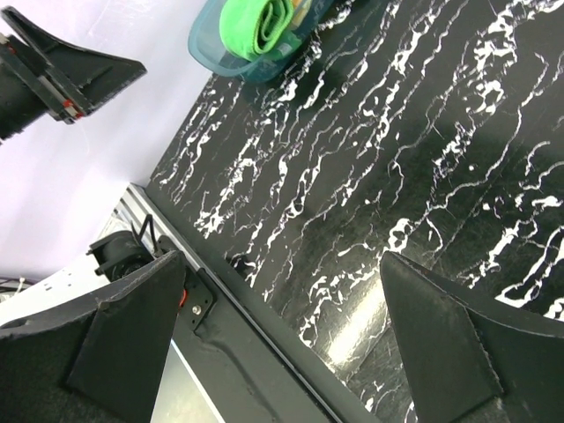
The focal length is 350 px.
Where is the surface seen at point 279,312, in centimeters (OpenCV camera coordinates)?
(-0.8, 13.4, 47.7)

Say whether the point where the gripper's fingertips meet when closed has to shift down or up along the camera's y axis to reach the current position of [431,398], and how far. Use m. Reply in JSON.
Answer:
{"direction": "down", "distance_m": 0.034}

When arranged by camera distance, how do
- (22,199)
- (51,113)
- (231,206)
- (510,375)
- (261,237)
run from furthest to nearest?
(22,199) → (231,206) → (261,237) → (51,113) → (510,375)

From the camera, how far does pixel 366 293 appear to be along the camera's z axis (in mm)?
417

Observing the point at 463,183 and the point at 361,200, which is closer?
the point at 463,183

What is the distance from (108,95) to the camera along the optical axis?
35.3 cm

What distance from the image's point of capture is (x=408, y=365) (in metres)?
0.119

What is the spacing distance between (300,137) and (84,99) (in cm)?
30.7

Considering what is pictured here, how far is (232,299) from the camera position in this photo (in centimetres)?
53.2

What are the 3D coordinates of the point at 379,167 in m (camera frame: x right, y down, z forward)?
(0.123, -0.062, 0.453)

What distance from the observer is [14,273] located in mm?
730

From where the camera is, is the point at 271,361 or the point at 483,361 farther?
the point at 271,361

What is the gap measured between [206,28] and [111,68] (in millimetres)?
395

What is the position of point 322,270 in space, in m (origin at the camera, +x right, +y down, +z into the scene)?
(0.050, 0.074, 0.458)

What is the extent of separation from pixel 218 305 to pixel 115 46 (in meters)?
0.509

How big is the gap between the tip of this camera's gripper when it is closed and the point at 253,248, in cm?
39.2

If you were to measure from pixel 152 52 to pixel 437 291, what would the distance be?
741mm

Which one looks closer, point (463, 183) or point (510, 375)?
point (510, 375)

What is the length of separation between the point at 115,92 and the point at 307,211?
281mm

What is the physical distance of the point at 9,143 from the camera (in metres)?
0.610

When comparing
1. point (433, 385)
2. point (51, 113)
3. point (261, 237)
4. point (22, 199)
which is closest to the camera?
point (433, 385)

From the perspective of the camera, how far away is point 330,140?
51.0 cm

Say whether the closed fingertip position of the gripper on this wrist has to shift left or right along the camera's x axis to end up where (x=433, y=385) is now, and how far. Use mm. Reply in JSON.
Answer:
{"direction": "right", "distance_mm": 45}

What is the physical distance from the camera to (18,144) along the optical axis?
0.620 m

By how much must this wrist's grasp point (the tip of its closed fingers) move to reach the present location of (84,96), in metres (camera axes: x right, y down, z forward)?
(-0.193, -0.134, 0.180)

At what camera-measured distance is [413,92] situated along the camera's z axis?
45.5 centimetres

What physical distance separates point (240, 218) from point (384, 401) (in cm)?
33.2
